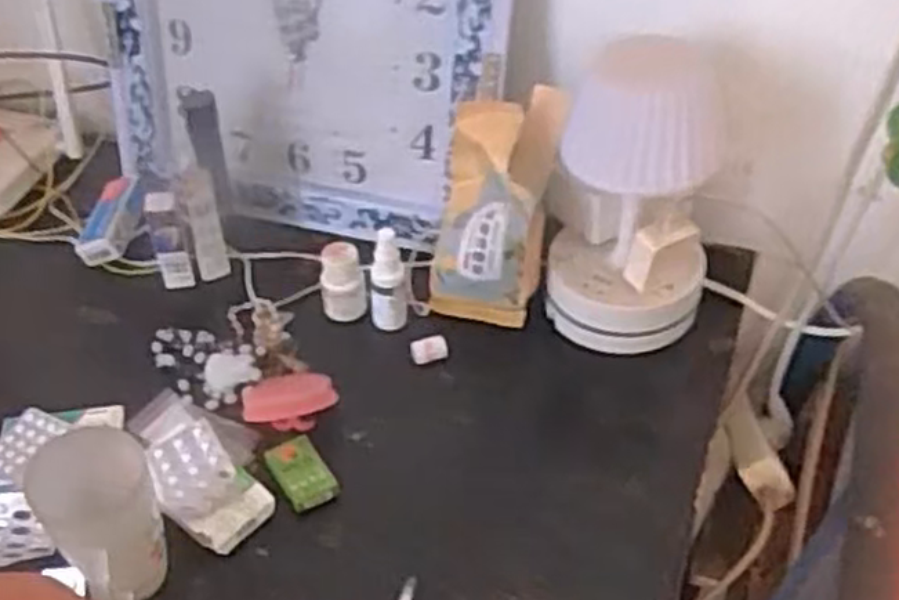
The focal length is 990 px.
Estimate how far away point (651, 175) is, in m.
0.728
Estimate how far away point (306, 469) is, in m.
0.763
